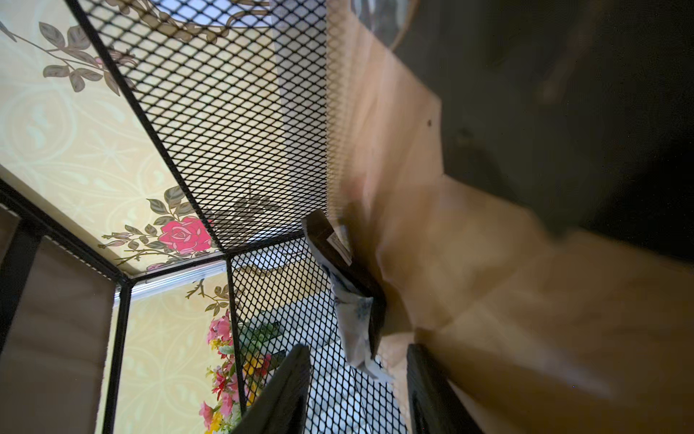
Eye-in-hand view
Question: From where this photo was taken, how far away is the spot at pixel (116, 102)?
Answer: Maybe 0.317 metres.

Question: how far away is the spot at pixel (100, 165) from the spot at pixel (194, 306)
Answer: I get 0.345 metres.

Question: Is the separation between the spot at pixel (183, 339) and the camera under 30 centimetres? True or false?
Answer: false

